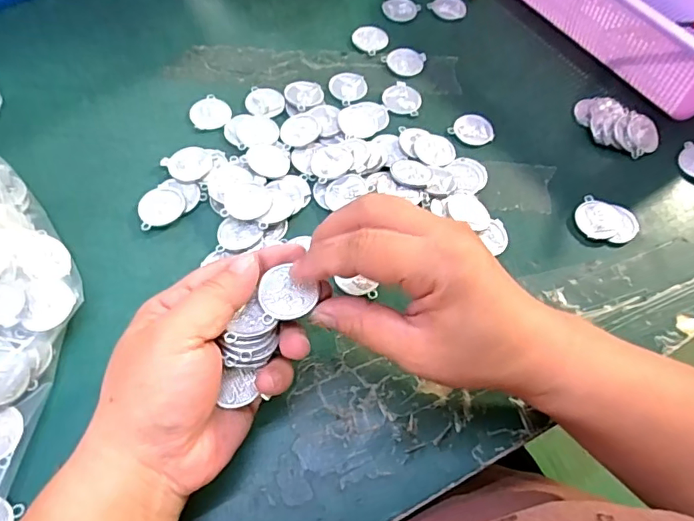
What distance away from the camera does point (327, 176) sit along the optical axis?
349 mm

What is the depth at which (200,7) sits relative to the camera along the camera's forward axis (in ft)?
1.423

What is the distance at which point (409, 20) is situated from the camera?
441 millimetres

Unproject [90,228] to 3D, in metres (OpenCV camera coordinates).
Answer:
(-0.163, -0.021, 0.325)

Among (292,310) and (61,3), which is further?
(61,3)

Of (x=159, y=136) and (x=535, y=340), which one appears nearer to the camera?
(x=535, y=340)

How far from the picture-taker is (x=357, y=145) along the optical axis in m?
0.358

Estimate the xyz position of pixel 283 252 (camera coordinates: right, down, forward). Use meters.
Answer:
(-0.032, -0.004, 0.254)

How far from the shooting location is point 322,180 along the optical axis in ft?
1.144

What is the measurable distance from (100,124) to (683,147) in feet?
1.422

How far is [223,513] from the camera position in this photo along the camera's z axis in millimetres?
252

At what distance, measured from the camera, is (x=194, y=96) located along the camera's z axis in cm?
38.7

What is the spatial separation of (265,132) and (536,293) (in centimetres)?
21.7

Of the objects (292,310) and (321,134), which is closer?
(292,310)

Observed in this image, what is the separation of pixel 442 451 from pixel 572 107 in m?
0.286

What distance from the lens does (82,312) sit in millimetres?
298

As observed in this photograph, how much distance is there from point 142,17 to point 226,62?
0.093 m

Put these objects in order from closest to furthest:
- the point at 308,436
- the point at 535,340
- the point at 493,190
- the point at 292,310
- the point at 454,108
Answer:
the point at 535,340 < the point at 292,310 < the point at 308,436 < the point at 493,190 < the point at 454,108

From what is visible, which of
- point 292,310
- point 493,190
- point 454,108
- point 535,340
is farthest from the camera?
point 454,108

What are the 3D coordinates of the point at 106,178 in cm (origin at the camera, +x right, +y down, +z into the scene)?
(-16.2, -5.6, 34.6)

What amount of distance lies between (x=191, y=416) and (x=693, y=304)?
31.2 centimetres

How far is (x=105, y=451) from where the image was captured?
0.200 m

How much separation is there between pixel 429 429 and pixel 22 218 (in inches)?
10.84
